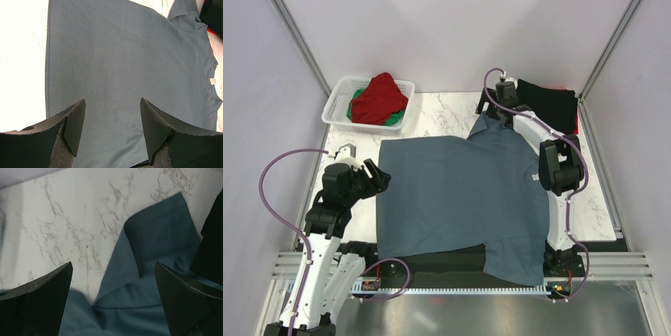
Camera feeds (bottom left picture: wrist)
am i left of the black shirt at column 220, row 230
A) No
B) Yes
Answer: B
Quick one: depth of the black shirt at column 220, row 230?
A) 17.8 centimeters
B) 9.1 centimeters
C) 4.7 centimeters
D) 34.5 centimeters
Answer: A
